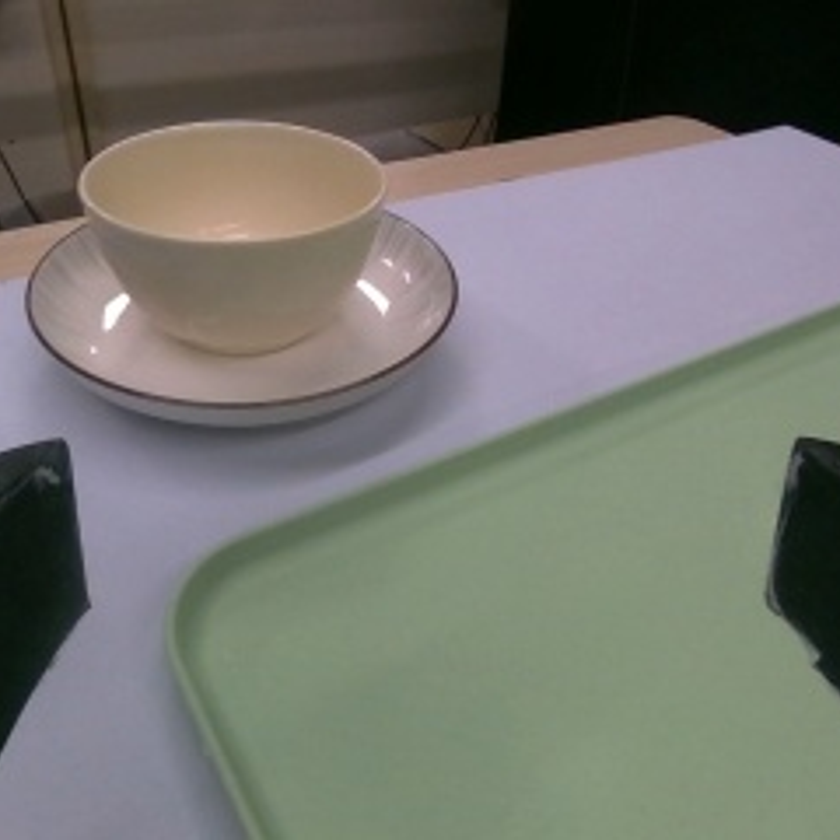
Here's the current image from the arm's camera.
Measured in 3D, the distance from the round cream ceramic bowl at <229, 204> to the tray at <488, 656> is 0.24 metres.
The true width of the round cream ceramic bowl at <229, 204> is 0.10 metres.
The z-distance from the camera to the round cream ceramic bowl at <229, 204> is 0.36 metres.
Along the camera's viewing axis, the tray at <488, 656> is 0.22 metres out.
